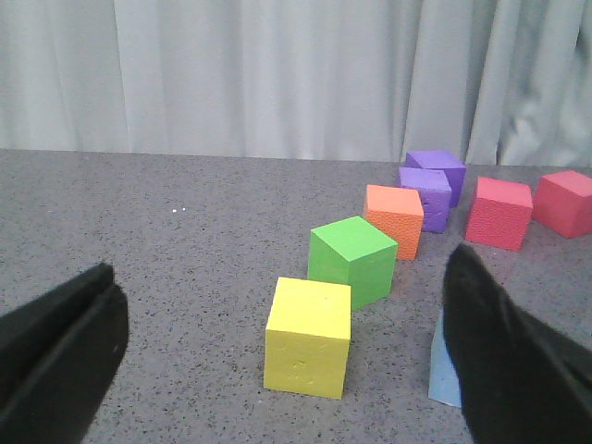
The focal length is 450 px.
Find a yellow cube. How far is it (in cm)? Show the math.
Pixel: (309, 323)
Edges: (299, 392), (315, 281)
Span in pixels = √((315 - 299)² + (392 - 281)²) = 112 px
True span ≈ 8.4 cm
Distance = focal length · true span / span in pixels = 450 · 8.4 / 112 = 33.8 cm
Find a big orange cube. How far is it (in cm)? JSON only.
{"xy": [393, 208], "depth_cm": 49.1}
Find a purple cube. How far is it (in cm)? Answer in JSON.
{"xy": [432, 159], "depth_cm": 61.6}
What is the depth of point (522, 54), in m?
0.71
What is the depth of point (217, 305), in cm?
43.0
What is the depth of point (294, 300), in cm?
34.9
